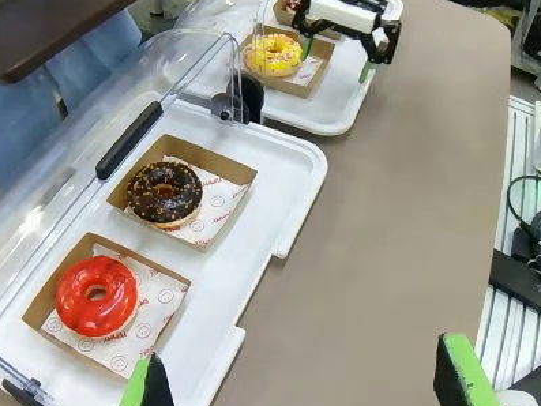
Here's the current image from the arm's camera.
### Where along the depth axis is the point at 213,3, counting from the camera?
Roughly 0.609 meters.

### Please tell me the depth of the point at 536,81 as seen from the camera.
Depth: 2.332 meters.

### What depth would a depth sensor at the camera report for the point at 215,323?
Maybe 0.516 meters.

### whats closer to the camera the point at 202,353 or the point at 517,17
Going with the point at 202,353.

### Measure how much further back the point at 500,247 is relative to the point at 255,284.
That's about 0.246 meters.

### How far is the point at 517,17 located from the point at 255,284?
Approximately 2.517 meters.

